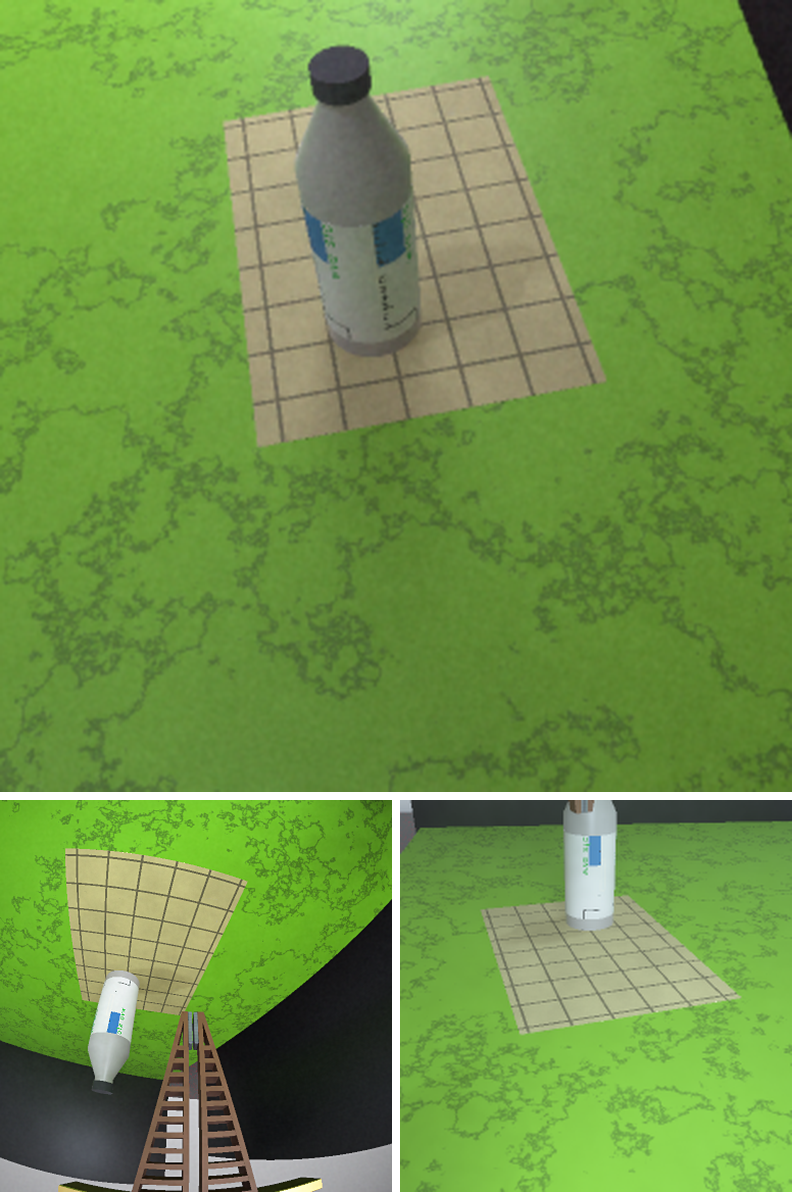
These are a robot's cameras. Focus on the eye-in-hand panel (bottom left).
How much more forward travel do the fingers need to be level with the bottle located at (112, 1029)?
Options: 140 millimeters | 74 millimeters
74 millimeters

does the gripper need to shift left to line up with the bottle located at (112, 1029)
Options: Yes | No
Yes

